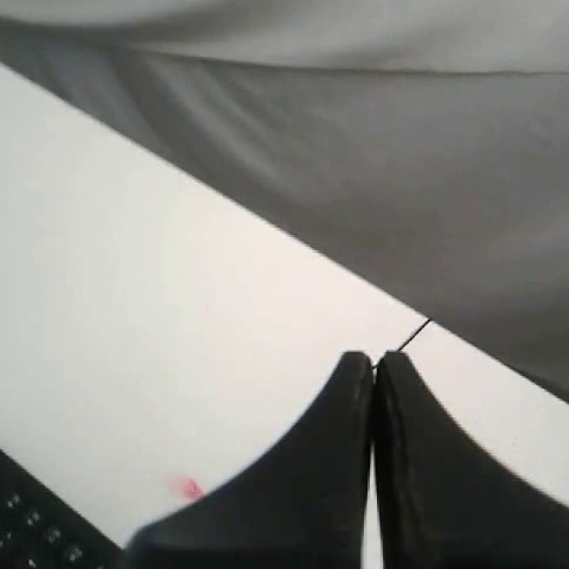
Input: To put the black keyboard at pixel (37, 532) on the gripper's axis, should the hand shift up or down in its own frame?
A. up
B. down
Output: B.
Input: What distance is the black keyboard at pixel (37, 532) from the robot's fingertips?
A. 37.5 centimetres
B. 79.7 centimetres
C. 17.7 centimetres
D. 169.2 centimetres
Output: A.
